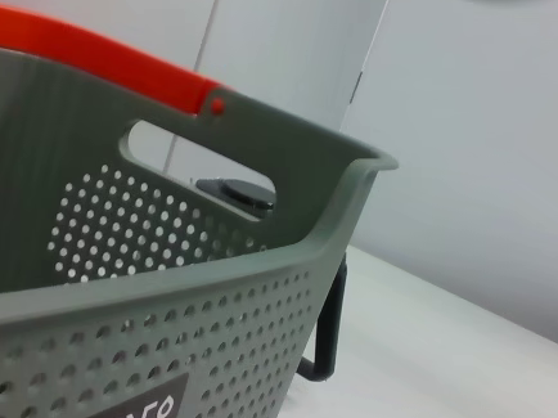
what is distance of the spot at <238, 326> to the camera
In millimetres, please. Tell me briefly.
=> Roughly 291 millimeters from the viewpoint.
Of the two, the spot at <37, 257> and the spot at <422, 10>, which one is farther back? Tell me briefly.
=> The spot at <422, 10>, I'd say.
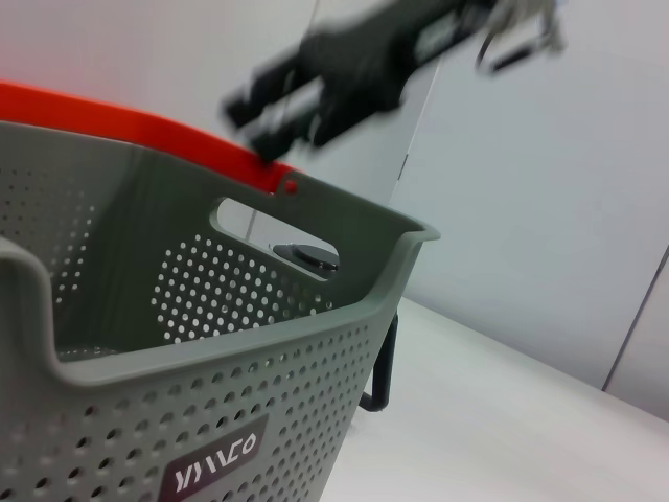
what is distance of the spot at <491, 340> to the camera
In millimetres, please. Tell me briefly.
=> Roughly 926 millimeters from the viewpoint.
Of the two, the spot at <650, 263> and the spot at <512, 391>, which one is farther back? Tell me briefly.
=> The spot at <650, 263>, I'd say.
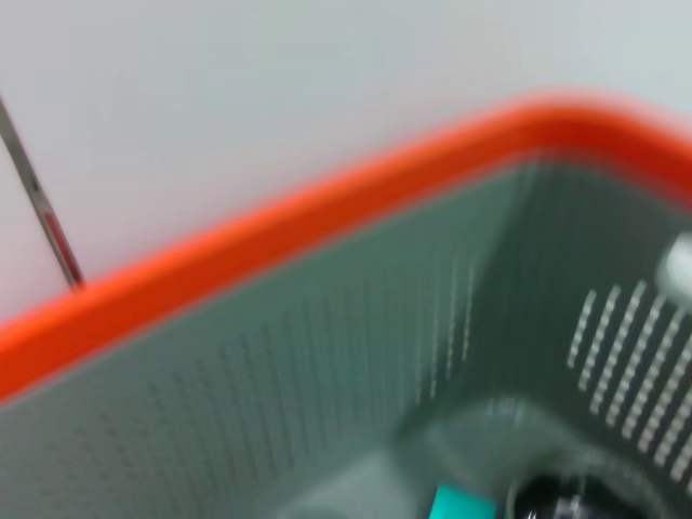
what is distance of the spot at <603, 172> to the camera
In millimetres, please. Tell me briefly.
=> Roughly 286 millimeters from the viewpoint.
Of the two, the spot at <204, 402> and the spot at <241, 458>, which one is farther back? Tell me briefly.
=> The spot at <241, 458>, I'd say.
